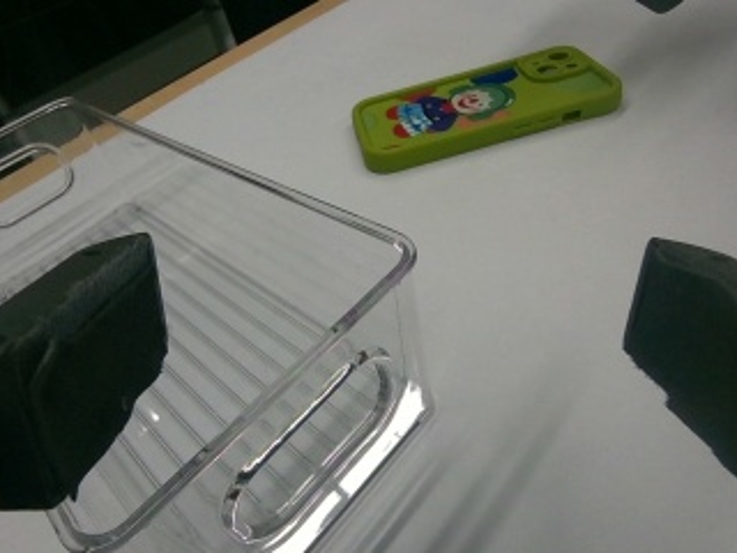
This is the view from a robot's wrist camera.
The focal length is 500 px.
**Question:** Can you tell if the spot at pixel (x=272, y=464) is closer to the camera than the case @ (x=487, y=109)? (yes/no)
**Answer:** Yes.

